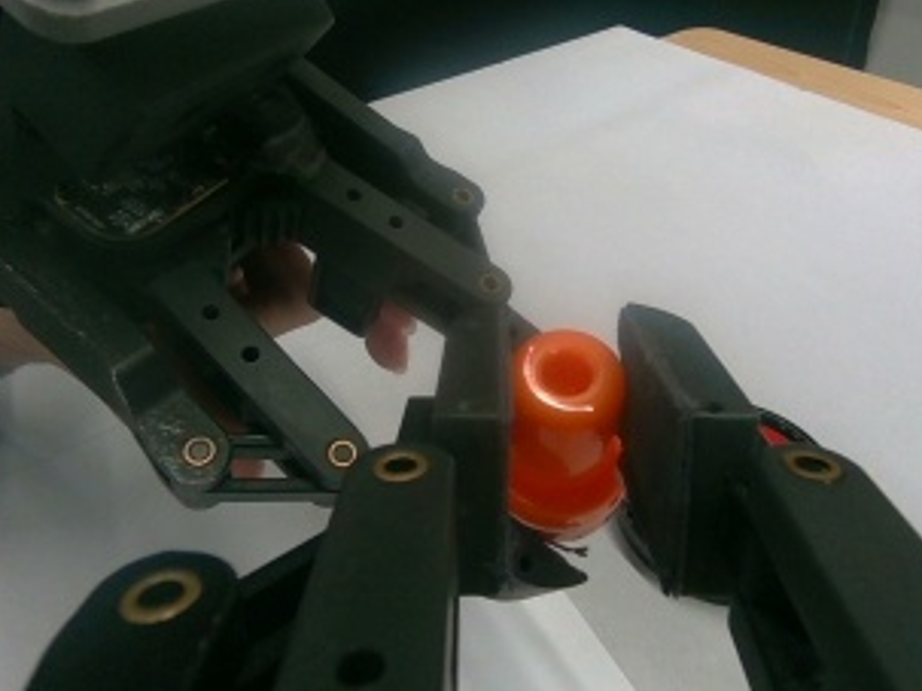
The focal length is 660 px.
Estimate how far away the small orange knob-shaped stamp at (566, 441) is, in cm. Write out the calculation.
Actual size ≈ 3.1 cm
Endpoints: (564, 540), (570, 333)
Apparent size = √((570 − 564)² + (540 − 333)²) = 207 px
Distance = focal length × actual size ÷ apparent size = 660 × 3.1 ÷ 207 = 9.9 cm
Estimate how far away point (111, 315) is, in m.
0.108
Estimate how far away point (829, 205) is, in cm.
33.6
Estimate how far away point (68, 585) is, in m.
0.214
